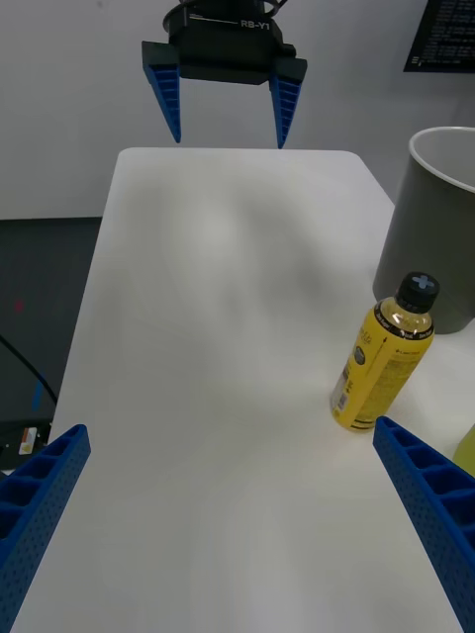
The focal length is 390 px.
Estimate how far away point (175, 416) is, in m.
0.452
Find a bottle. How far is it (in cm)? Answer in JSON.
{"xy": [391, 339], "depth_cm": 34.5}
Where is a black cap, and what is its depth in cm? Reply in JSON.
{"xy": [420, 293], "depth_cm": 31.9}
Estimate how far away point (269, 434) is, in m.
0.447
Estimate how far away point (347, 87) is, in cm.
169.6
